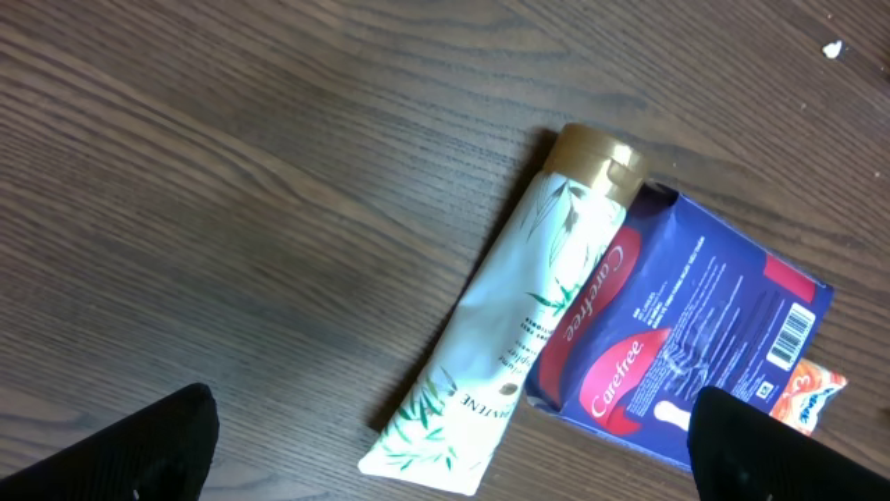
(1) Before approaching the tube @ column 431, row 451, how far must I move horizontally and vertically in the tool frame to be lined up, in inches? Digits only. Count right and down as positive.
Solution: -0.3, 5.0
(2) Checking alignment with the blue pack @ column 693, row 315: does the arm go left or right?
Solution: right
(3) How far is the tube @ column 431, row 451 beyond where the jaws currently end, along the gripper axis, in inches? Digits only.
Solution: 3.8
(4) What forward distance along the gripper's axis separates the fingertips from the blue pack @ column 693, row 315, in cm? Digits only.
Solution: 11.0
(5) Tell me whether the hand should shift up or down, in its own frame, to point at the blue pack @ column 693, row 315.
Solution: down
